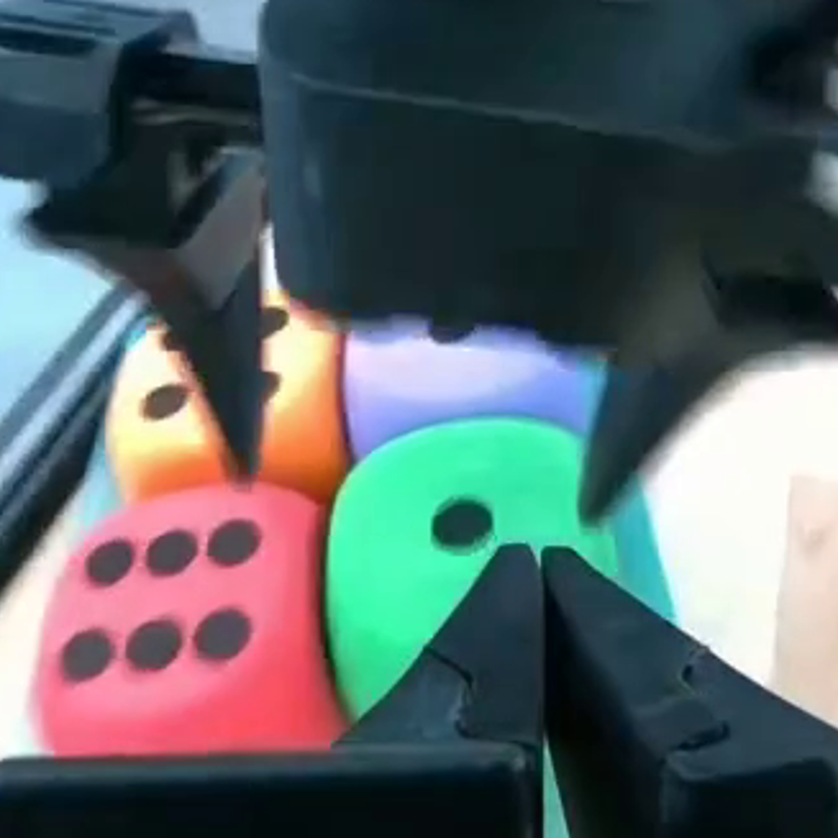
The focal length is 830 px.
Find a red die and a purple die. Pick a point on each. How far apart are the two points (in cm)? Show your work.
Red die: at (183, 665), depth ≈ 20.9 cm
Purple die: at (439, 375), depth ≈ 26.3 cm
Gap across the image ≈ 10.0 cm
Depth gap = 26.3 - 20.9 = 5.4 cm
Total distance = √(gap across the image² + depth gap²) = √(10.0² + 5.4²) = 11.4 cm
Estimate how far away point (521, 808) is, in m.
0.04
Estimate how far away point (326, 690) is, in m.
0.22
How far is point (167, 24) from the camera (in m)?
0.14
